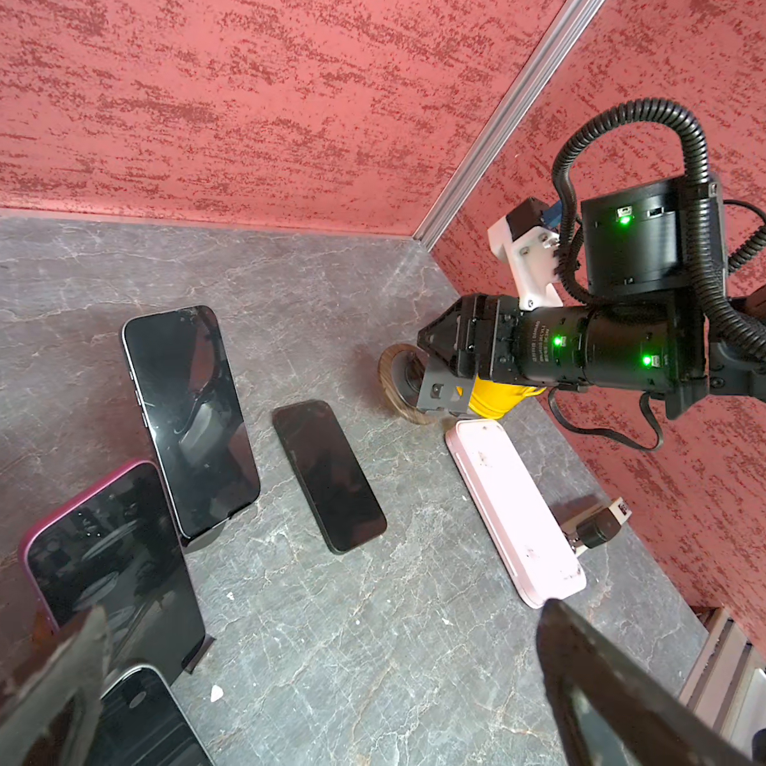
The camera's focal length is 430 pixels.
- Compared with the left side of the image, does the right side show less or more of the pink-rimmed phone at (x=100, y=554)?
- Less
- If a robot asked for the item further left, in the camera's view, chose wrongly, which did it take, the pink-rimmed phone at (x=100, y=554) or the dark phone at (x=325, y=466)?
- The dark phone
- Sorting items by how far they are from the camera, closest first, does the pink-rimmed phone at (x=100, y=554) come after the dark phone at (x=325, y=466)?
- No
